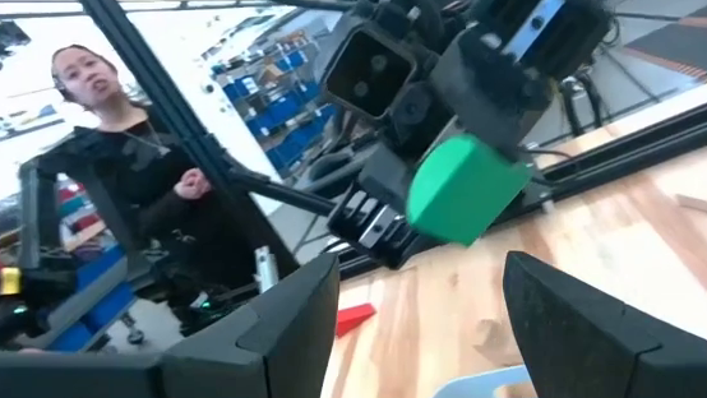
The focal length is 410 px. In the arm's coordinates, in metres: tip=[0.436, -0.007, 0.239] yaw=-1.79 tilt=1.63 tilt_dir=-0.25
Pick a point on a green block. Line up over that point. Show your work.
Green block: pixel (468, 184)
Spot straight below the gripper: below the image
Gap right in the image: about 0.024 m
Gap up in the image: about 0.050 m
Image right, in the arm's axes = (cos(yaw), sin(yaw)) = (cos(-1.79), sin(-1.79)) = (-0.217, -0.976)
Image up, in the arm's axes = (-sin(yaw), cos(yaw)) = (0.976, -0.217)
Move = gap right * image right + gap up * image up = 0.024 * (-0.217, -0.976) + 0.050 * (0.976, -0.217) = (0.044, -0.034) m
Target = tip + move = (0.436, -0.007) + (0.044, -0.034) = (0.480, -0.041) m
Distance to move = sqrt(0.044^2 + (-0.034)^2) = 0.056 m
Lined up already (within 0.02 m)? 0.056 >= 0.02, so no
